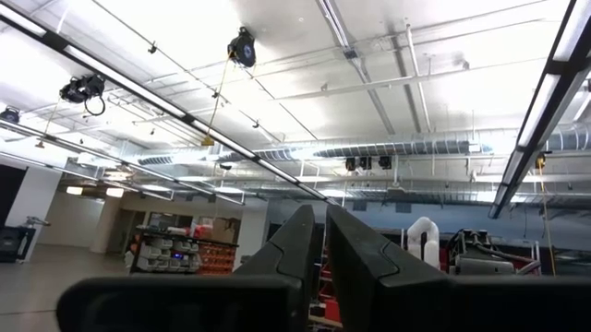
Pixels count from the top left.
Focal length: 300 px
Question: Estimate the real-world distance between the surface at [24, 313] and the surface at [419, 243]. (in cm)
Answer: 444.9 cm

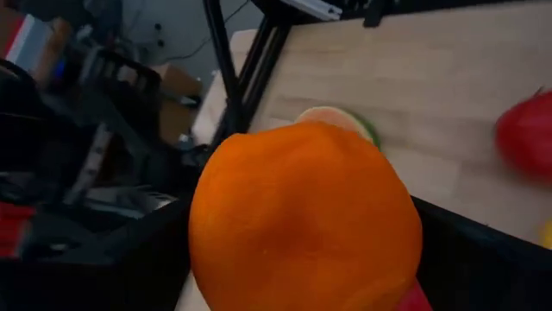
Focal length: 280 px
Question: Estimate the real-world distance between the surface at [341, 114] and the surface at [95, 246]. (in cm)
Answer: 34.7 cm

